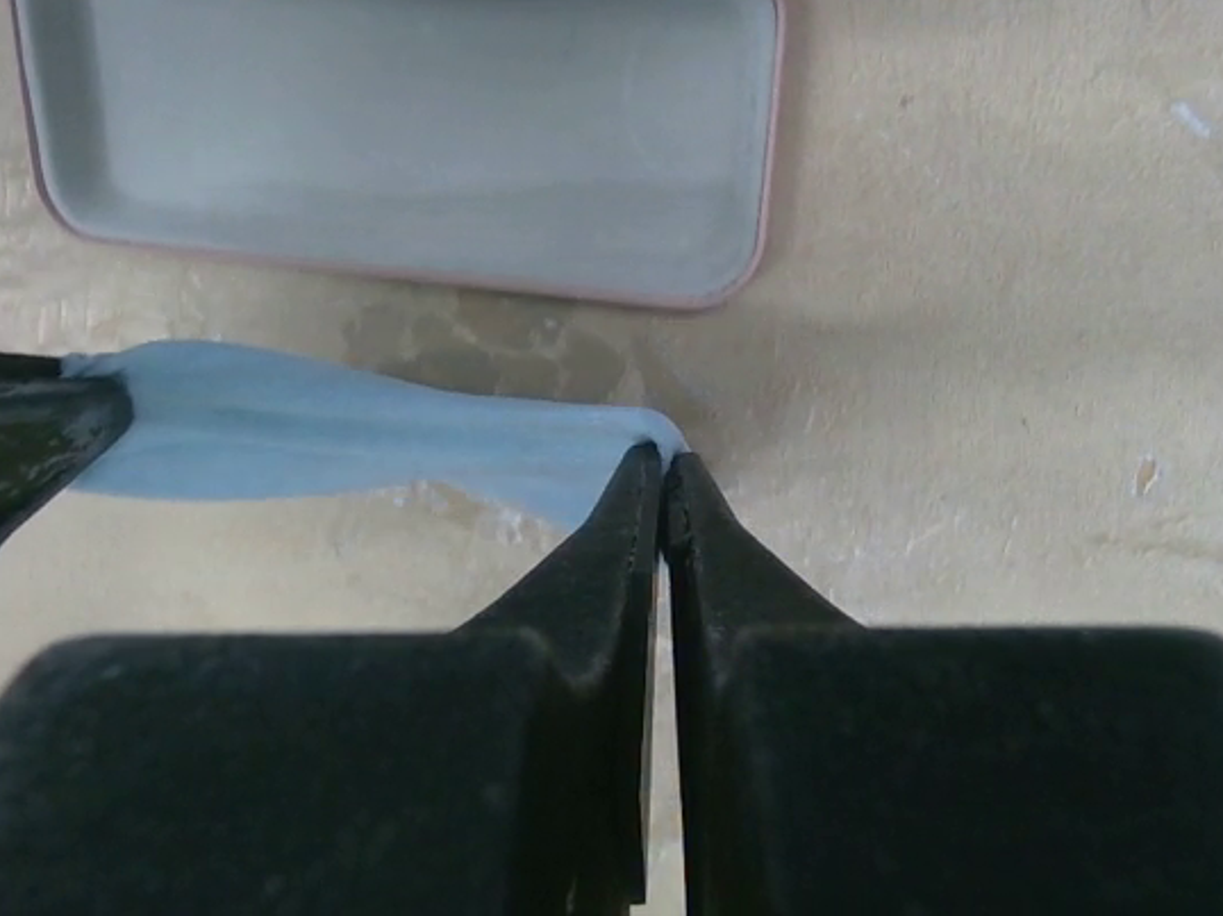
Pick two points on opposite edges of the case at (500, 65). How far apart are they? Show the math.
Physical span ≈ 16.2 cm
Edge pixels: (23, 65), (778, 65)
Span in the image = 778 - 23 = 755 px
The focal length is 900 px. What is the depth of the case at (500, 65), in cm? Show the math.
Distance from the camera = focal length * physical span / span in the image = 900 * 16.2 / 755 = 19.3 cm
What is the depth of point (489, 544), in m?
0.220
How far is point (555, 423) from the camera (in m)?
0.154
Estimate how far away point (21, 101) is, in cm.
20.7
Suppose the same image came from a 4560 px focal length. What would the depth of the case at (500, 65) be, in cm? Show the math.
Distance from the camera = focal length * physical span / span in the image = 4560 * 16.2 / 755 = 97.8 cm
